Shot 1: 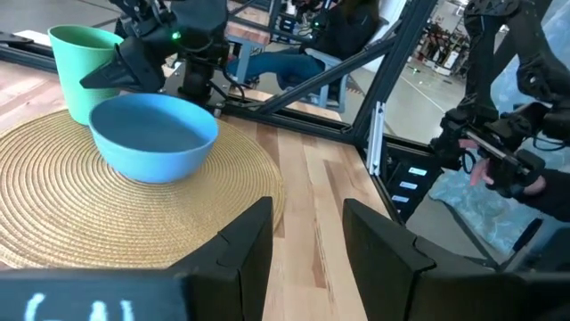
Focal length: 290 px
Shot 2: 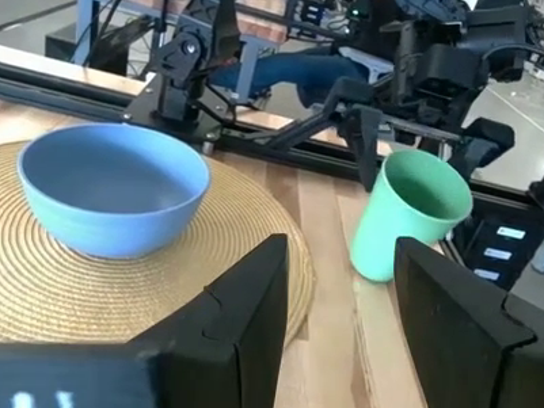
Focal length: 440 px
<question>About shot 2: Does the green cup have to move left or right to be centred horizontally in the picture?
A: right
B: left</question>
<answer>B</answer>
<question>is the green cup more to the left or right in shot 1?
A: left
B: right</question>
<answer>A</answer>
